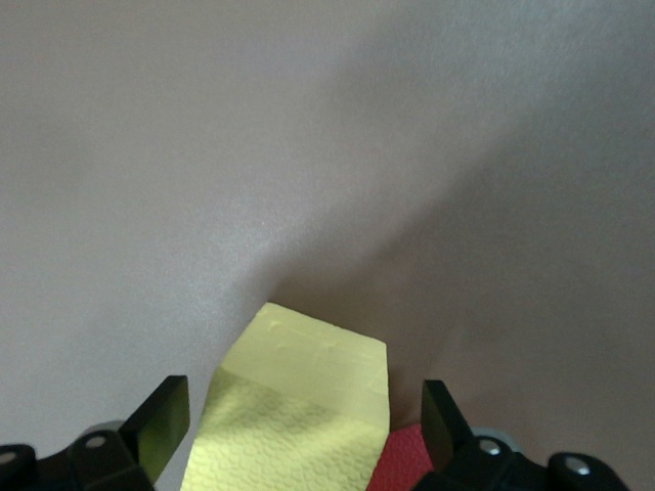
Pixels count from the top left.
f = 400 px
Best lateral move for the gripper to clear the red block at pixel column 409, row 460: left.
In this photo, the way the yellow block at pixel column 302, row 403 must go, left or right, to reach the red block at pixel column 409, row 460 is right.
